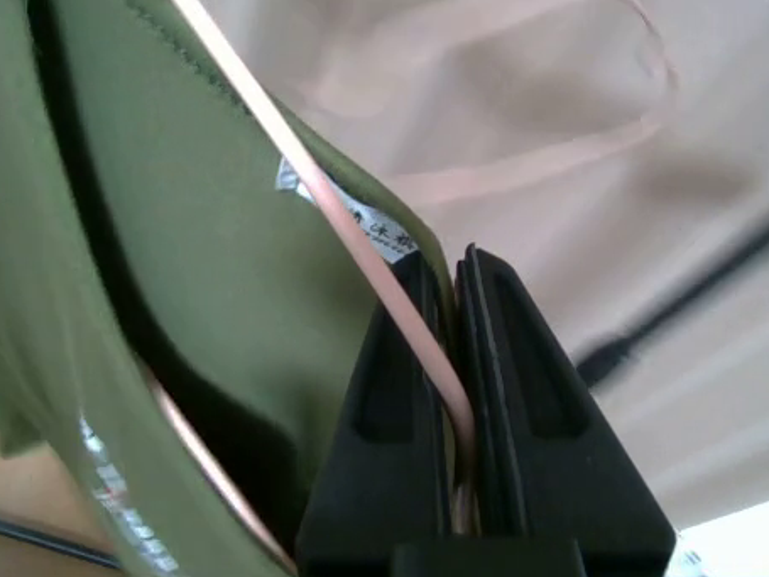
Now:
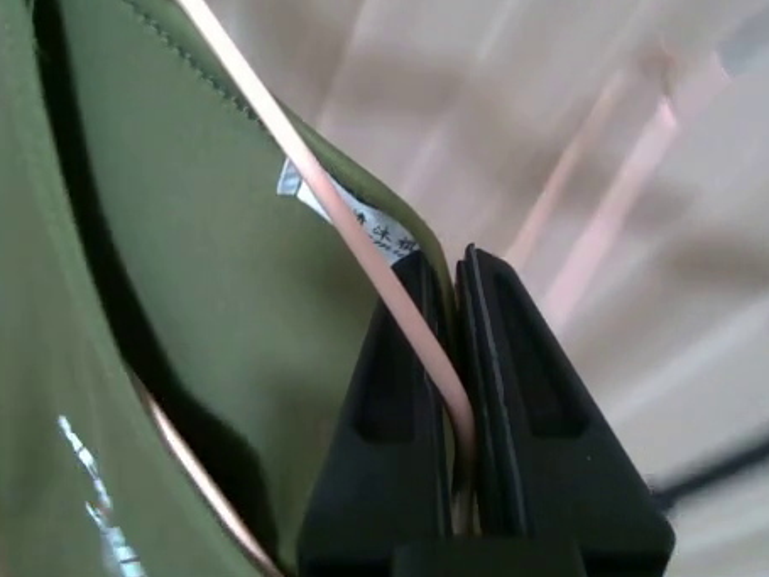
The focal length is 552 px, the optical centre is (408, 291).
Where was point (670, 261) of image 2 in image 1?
[646, 183]
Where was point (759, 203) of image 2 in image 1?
[725, 124]
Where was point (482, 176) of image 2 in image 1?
[475, 98]
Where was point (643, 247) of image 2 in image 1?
[618, 168]
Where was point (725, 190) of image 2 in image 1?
[694, 110]
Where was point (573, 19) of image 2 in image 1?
out of view
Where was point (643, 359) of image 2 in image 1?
[625, 284]
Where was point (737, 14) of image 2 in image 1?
out of view
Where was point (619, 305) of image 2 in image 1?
[602, 228]
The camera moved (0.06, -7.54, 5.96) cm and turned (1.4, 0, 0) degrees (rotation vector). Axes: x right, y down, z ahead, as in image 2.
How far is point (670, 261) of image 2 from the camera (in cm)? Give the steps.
Match in image 1: (646, 183)
Lens distortion: small
With the camera's turn undone = (646, 183) rotated by (-1.4, 0, 0) degrees = (645, 197)
Parallax in y = 197 - 261 = -64 px
Pixels from centre = 197 - 291 = -94 px
Depth = (focal length × move down - pixels from centre × move ahead) / parallax = (552 × (-7.54) - (-94) × 5.96) / (-64) = (-4162.08 - (-560.24)) / (-64) = -3601.84 / (-64) = 56.3 cm
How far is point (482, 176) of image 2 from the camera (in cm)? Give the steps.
Match in image 1: (475, 98)
Lens distortion: small
With the camera's turn undone = (475, 98) rotated by (-1.4, 0, 0) degrees = (474, 113)
Parallax in y = 113 - 176 = -63 px
Pixels from centre = 113 - 291 = -178 px
Depth = (focal length × move down - pixels from centre × move ahead) / parallax = (552 × (-7.54) - (-178) × 5.96) / (-63) = (-4162.08 - (-1060.88)) / (-63) = -3101.2 / (-63) = 49.2 cm
